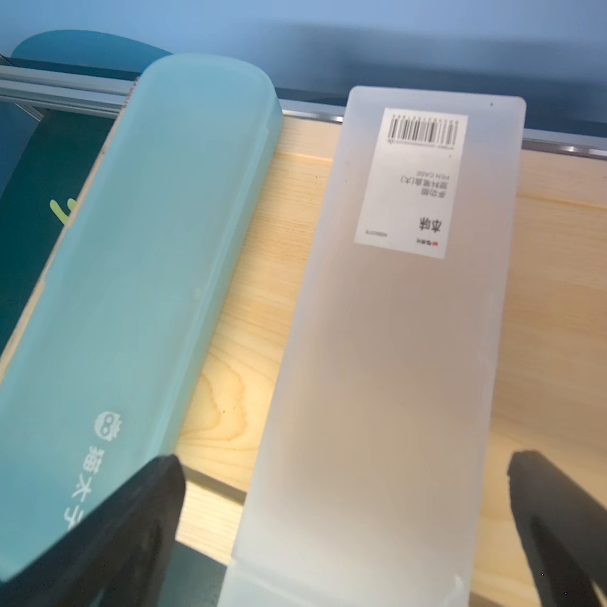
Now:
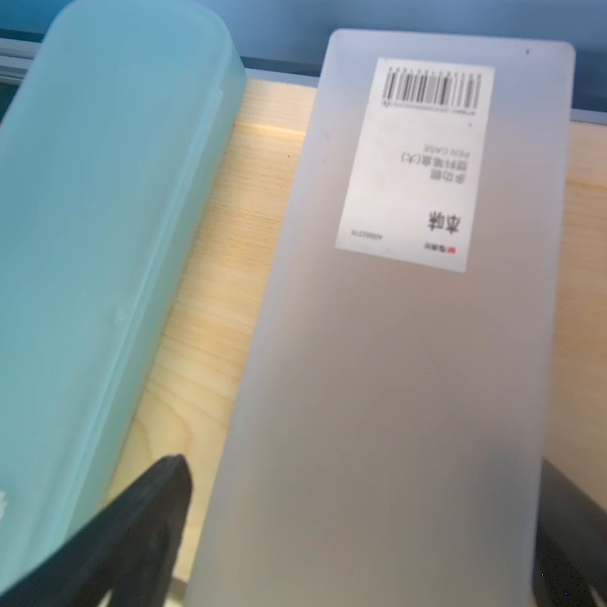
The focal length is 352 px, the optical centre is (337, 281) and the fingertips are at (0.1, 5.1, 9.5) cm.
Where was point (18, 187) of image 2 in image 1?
[116, 204]
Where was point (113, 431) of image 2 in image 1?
[191, 376]
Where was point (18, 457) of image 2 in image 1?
[128, 391]
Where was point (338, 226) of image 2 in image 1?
[356, 227]
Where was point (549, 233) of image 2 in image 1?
[504, 233]
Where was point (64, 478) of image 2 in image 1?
[161, 405]
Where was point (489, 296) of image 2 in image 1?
[459, 276]
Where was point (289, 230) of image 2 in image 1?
[320, 232]
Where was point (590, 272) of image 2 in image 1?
[543, 263]
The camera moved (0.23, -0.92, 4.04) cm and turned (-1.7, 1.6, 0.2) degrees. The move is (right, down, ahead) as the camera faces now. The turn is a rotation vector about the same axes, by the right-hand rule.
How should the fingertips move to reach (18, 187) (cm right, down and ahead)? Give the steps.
In image 1: (116, 204)
Lens distortion: small
Without the rotation = (116, 204) rotated by (1.7, -1.6, -0.2) degrees = (100, 192)
Parallax in x = 100 - 18 = 82 px
Pixels from centre = 100 - 337 = -237 px
Depth = (focal length * move right - pixels from centre * move ahead) / parallax = (352 * 0.23 - (-237) * 4.04) / 82 = (80.96 - (-957.48)) / 82 = 1038.44 / 82 = 12.7 cm
Right of the camera ~ -11.6 cm
Down from the camera ~ -3.1 cm
From the fingertips = (right, down, depth) - fingertips = (-11.6, -3.1, 12.7) - (0.1, 5.1, 9.5) = (-11.7, -8.2, 3.2) cm
If I closed now, would that point be between the fingertips? no
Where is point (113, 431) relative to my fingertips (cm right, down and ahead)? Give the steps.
In image 1: (191, 376)
Lens distortion: small
Without the rotation = (191, 376) rotated by (1.7, -1.6, -0.2) degrees = (181, 366)
Parallax in x = 181 - 113 = 68 px
Pixels from centre = 181 - 337 = -156 px
Depth = (focal length * move right - pixels from centre * move ahead) / parallax = (352 * 0.23 - (-156) * 4.04) / 68 = (80.96 - (-630.24)) / 68 = 711.2 / 68 = 10.5 cm
Right of the camera ~ -6.7 cm
Down from the camera ~ 4.2 cm
From the fingertips = (right, down, depth) - fingertips = (-6.7, 4.2, 10.5) - (0.1, 5.1, 9.5) = (-6.8, -0.9, 1.0) cm
If I closed now, would that point be between the fingertips? no
